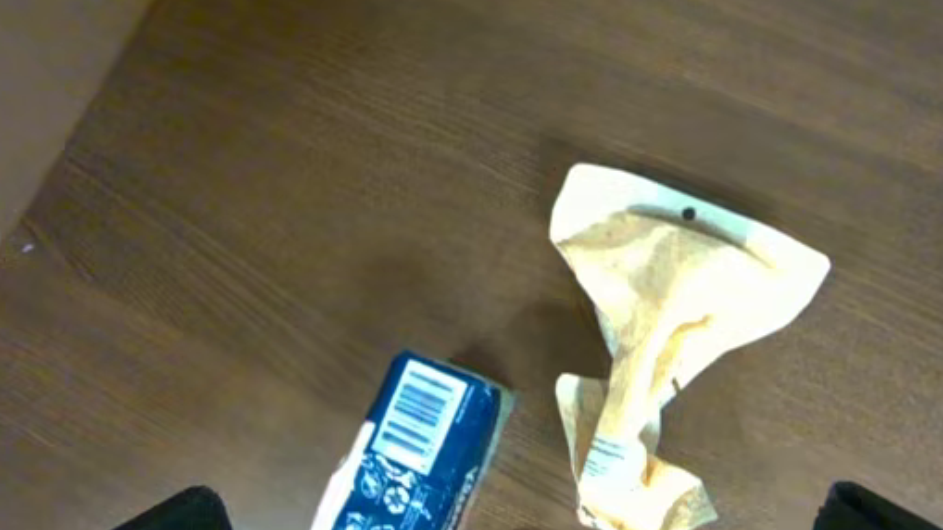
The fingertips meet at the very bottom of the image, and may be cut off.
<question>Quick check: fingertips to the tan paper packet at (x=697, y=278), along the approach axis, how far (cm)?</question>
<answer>roughly 21.0cm</answer>
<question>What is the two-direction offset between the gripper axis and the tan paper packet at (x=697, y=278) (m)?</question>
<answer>right: 0.080m, down: 0.050m</answer>
